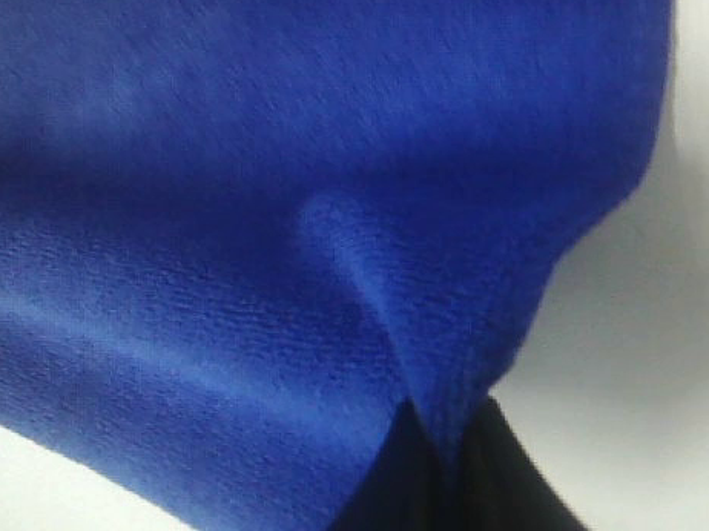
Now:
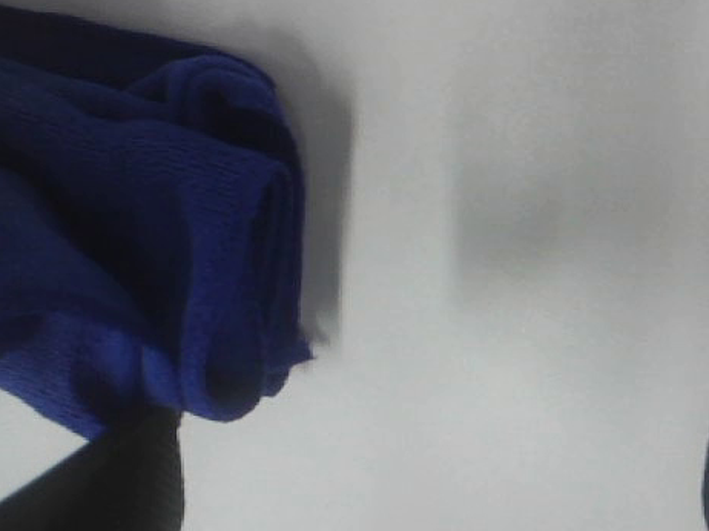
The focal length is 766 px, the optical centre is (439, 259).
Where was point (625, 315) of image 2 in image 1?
out of view
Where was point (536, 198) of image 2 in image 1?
out of view
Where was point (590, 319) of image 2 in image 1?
out of view
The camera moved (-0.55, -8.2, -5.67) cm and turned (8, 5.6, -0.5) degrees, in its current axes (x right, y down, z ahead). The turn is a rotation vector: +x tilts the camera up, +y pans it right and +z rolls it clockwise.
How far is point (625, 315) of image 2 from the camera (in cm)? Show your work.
Match in image 1: out of view, so can't triangulate
Estimated depth ≈ 17.1 cm
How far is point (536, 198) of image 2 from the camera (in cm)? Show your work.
Match in image 1: out of view, so can't triangulate
Estimated depth ≈ 17.1 cm
